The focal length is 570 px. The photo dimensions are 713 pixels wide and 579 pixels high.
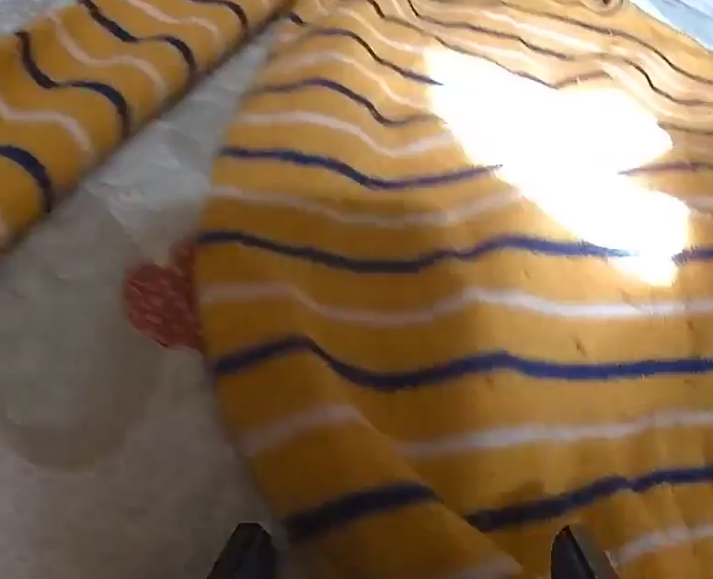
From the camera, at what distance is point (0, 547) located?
0.331ft

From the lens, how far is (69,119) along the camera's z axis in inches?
6.42

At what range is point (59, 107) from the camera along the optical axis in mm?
168

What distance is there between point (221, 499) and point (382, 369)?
0.052 metres

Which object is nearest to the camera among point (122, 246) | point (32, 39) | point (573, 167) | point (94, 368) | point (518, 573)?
point (518, 573)

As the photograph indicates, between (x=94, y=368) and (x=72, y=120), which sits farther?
(x=72, y=120)

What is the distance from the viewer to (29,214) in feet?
0.483

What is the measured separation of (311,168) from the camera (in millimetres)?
185

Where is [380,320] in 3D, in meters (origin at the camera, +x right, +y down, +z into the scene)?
(0.006, 0.008, 0.154)

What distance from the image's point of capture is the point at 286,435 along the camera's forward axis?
12.7cm

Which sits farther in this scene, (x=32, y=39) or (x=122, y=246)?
(x=32, y=39)

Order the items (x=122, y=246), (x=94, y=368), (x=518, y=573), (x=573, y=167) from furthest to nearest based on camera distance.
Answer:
(x=573, y=167) → (x=122, y=246) → (x=94, y=368) → (x=518, y=573)

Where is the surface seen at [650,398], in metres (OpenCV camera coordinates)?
(0.091, 0.031, 0.156)

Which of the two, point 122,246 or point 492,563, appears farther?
point 122,246

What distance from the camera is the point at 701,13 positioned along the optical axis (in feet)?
1.860

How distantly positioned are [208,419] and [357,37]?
183 millimetres

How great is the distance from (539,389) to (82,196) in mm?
153

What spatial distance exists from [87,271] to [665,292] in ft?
0.628

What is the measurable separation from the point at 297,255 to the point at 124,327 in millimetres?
52

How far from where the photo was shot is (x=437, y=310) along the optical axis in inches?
6.10

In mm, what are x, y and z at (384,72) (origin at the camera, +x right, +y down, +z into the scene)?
(10, -96, 236)

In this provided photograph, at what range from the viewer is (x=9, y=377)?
0.124m

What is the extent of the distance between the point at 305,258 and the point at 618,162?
0.166 meters
